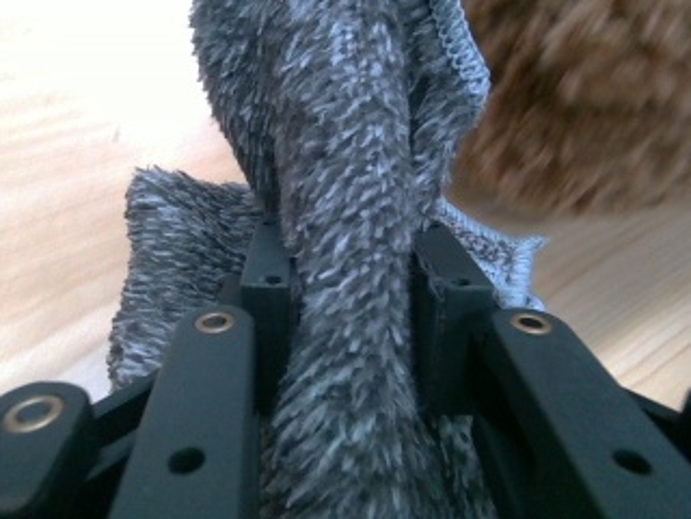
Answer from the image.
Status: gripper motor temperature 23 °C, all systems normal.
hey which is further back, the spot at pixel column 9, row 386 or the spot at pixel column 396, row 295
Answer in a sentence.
That would be the spot at pixel column 9, row 386.
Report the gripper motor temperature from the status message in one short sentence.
The gripper motor temperature is 23 °C.
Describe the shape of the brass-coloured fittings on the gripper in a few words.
Round rings
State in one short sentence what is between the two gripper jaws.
A grey, fabric-like item is between the two gripper jaws.
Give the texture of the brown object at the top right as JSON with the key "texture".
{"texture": "fluffy"}
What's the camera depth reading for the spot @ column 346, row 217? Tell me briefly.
Roughly 8.7cm from the viewpoint.
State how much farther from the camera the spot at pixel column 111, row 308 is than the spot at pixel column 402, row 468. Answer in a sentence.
The spot at pixel column 111, row 308 is farther by 8.9cm.
